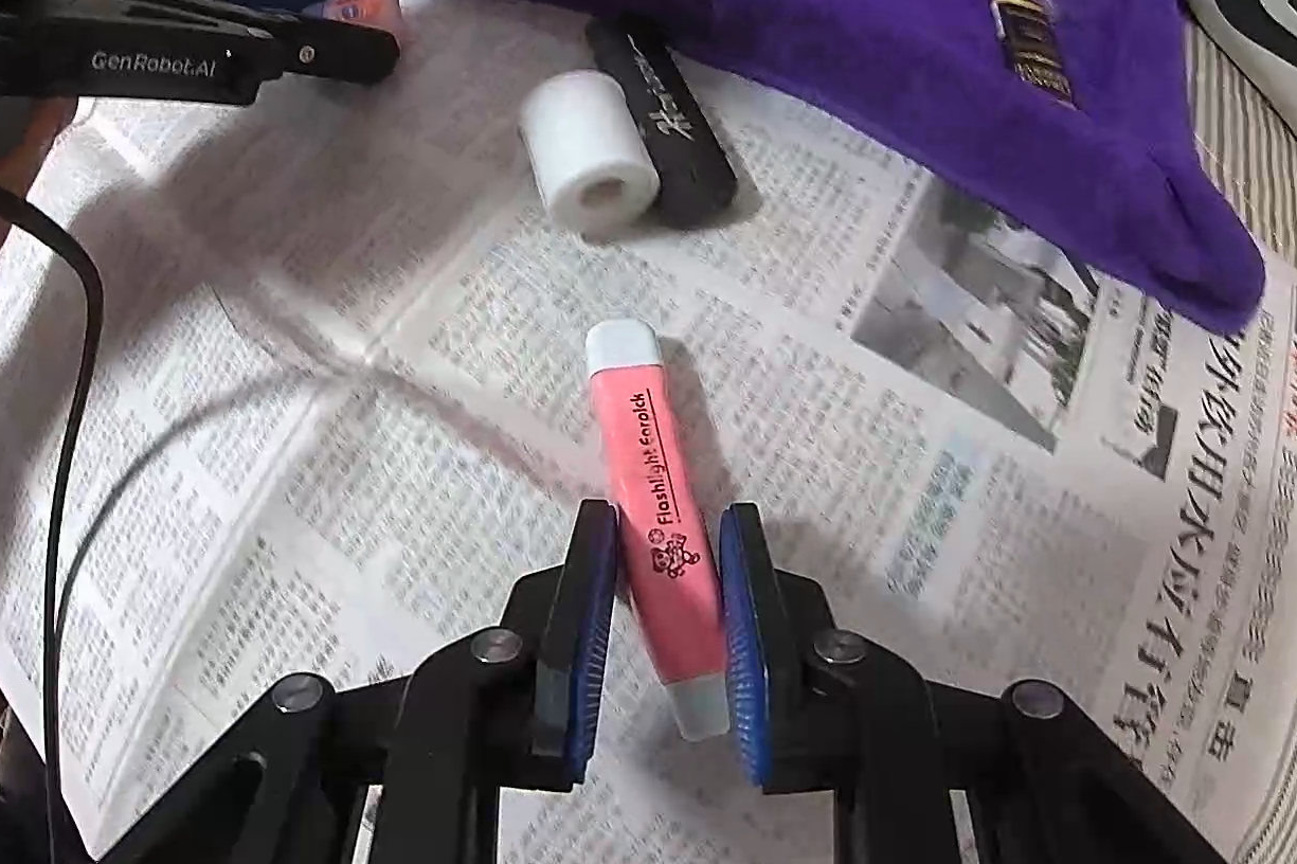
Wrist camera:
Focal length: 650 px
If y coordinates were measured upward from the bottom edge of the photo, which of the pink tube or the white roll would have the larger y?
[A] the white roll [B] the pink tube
[A] the white roll
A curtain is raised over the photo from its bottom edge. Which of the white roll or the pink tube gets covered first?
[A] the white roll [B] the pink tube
[B] the pink tube
